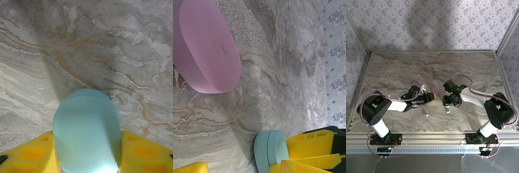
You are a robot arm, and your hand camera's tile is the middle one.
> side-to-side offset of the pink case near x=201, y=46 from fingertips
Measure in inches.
0.9 in to the left
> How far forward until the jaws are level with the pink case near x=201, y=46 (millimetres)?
approximately 29 mm
